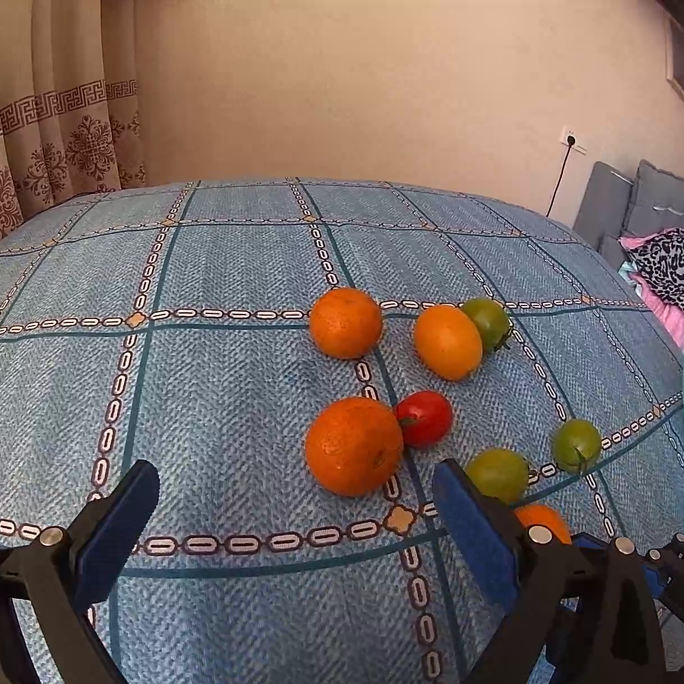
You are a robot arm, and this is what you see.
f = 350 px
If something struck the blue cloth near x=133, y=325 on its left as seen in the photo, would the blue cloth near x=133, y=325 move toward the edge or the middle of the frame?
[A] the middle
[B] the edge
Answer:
[A] the middle
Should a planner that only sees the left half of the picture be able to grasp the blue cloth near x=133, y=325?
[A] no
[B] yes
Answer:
[B] yes
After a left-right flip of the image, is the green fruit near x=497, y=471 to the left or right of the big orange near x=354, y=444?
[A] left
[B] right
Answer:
[A] left
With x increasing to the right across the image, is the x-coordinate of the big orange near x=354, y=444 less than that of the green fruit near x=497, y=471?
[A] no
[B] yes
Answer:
[B] yes
